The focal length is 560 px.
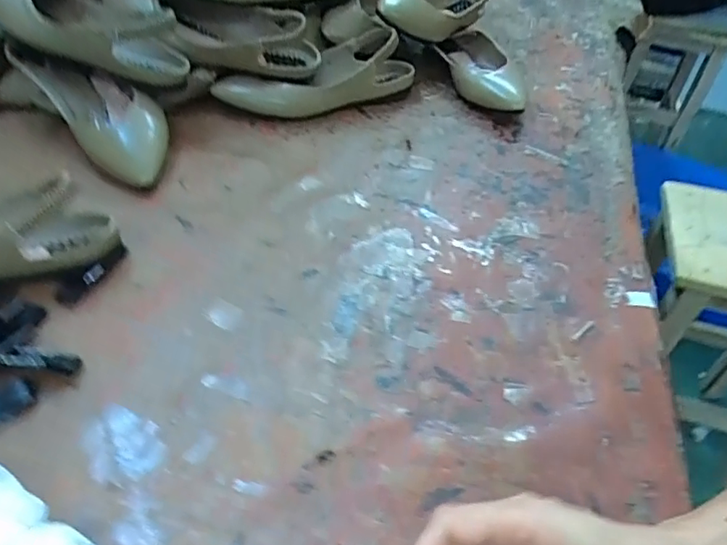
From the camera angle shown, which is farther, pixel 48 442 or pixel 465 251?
pixel 465 251

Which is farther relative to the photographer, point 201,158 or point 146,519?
point 201,158

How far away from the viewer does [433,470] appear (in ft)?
1.221

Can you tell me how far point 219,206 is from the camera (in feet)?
1.783

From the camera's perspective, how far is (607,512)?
1.181 ft

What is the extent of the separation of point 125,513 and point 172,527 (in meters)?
0.032

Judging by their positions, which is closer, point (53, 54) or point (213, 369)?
point (213, 369)

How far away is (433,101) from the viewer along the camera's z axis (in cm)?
71.8

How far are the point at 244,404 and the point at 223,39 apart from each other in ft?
1.518

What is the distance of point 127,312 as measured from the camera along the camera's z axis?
0.448 metres

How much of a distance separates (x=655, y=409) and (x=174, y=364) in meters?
0.358

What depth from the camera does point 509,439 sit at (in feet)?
1.281

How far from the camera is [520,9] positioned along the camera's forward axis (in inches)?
35.64

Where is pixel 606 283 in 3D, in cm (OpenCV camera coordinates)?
(21.6, 1.0, 49.9)

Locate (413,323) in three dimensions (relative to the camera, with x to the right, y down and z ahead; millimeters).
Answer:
(41, 42, 455)

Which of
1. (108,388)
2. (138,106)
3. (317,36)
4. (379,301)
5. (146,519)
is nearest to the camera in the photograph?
(146,519)

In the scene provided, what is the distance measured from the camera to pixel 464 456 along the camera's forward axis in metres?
0.379

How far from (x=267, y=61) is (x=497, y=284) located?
1.253 ft

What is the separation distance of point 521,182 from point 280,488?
1.319ft

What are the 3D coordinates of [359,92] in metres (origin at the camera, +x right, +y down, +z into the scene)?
(-0.004, -0.214, 0.663)

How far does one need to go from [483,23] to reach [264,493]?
68.2 cm

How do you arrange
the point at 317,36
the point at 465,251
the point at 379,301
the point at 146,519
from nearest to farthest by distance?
1. the point at 146,519
2. the point at 379,301
3. the point at 465,251
4. the point at 317,36

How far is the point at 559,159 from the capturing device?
0.629m
